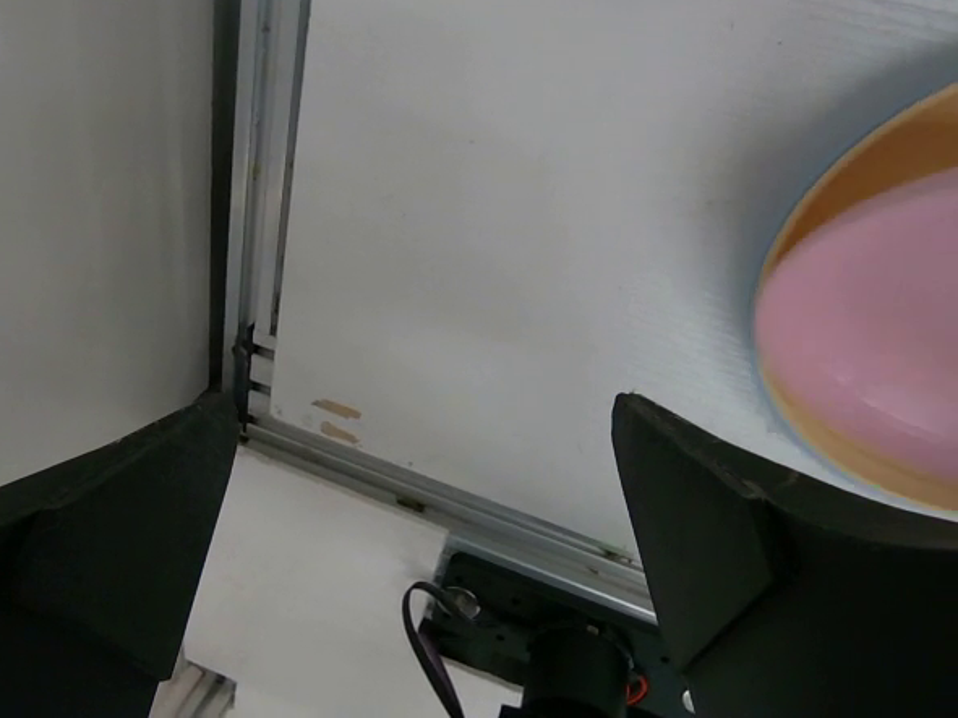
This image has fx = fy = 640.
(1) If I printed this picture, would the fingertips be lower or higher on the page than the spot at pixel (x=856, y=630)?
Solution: Higher.
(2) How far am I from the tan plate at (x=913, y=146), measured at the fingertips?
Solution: 223 millimetres.
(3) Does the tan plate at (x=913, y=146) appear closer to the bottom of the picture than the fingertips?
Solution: No.
